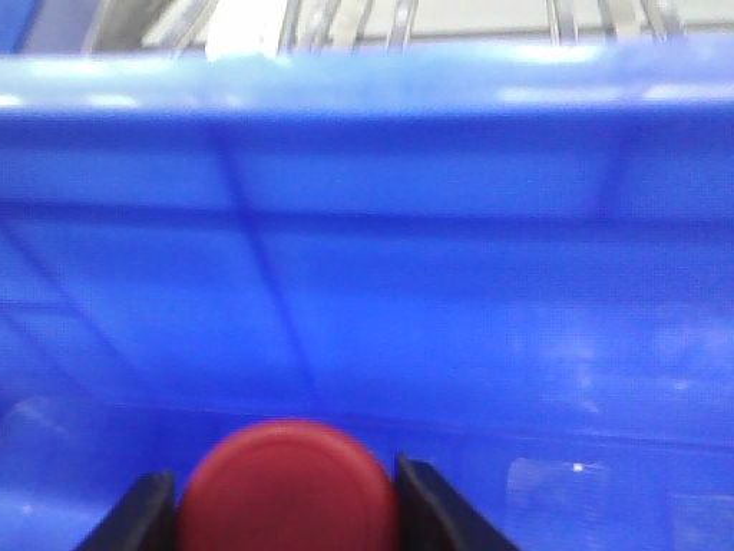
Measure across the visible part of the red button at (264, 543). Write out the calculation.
Real size ≈ 3.4 cm
Edge pixels: (177, 543), (399, 543)
Size in pixels = 399 − 177 = 222 px
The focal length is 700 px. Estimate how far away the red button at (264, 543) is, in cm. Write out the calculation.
Distance = focal length × real size ÷ size in pixels = 700 × 3.4 ÷ 222 = 10.7 cm
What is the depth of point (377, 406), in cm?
23.7
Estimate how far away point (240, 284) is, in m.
0.176
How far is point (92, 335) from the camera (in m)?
0.220
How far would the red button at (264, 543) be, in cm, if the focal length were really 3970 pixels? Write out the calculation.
Distance = focal length × real size ÷ size in pixels = 3970 × 3.4 ÷ 222 = 60.8 cm
